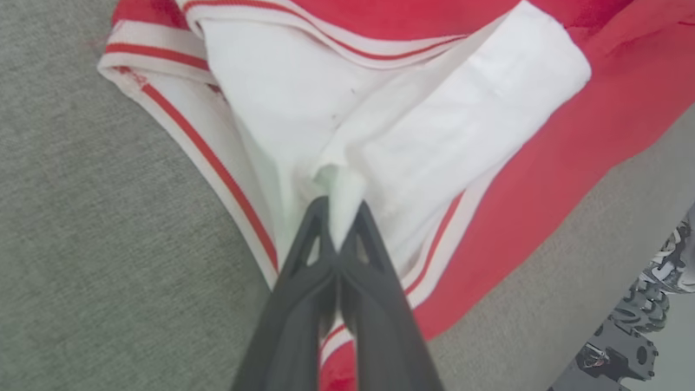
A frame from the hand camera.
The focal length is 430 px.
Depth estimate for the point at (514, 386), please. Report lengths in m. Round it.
Approx. 0.23 m.

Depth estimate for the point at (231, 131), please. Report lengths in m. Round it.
Approx. 0.16 m.

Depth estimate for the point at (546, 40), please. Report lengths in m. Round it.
Approx. 0.14 m.

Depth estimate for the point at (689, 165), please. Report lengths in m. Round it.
Approx. 0.31 m.

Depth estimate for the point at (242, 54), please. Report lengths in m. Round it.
Approx. 0.14 m.

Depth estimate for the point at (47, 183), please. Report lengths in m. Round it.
Approx. 0.13 m.

